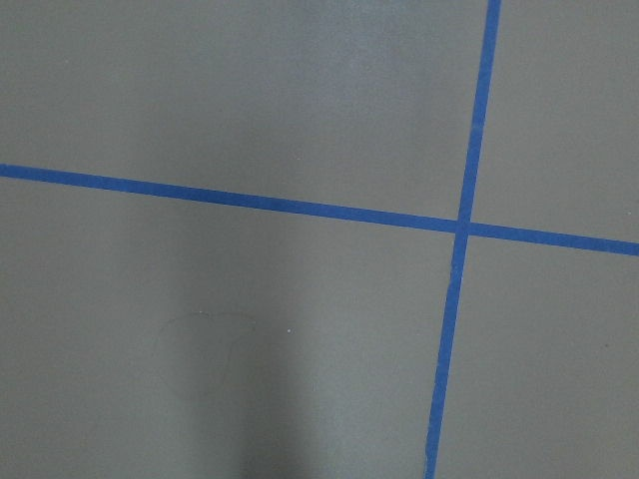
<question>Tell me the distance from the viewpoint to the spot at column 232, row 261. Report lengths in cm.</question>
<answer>Along the camera's viewing axis, the spot at column 232, row 261 is 36.5 cm out.</answer>
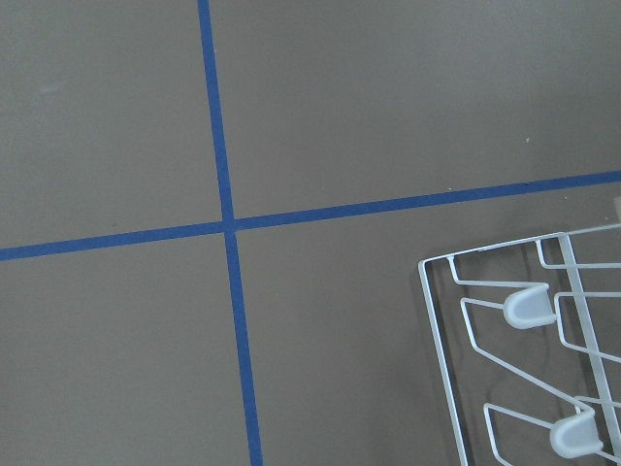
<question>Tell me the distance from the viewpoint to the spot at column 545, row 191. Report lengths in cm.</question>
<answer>Along the camera's viewing axis, the spot at column 545, row 191 is 40.8 cm out.</answer>
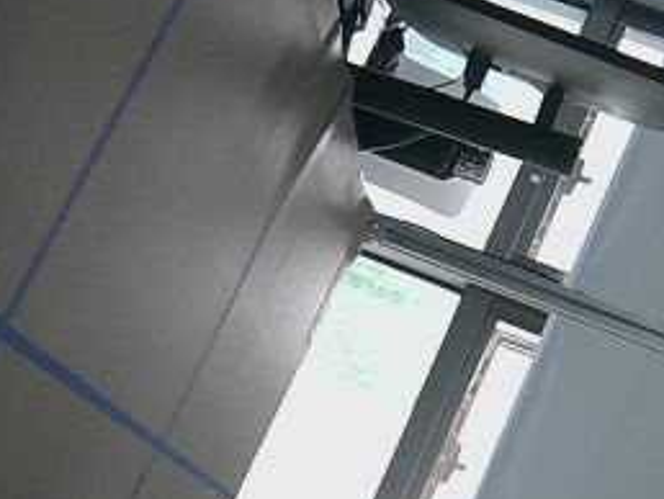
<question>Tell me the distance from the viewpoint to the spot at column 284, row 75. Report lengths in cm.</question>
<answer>Along the camera's viewing axis, the spot at column 284, row 75 is 99.9 cm out.</answer>
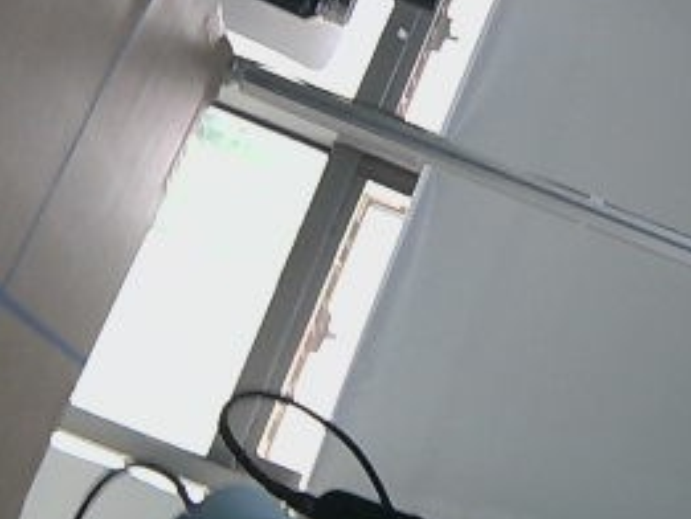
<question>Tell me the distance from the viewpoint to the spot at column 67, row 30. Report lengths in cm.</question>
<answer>Along the camera's viewing axis, the spot at column 67, row 30 is 96.4 cm out.</answer>
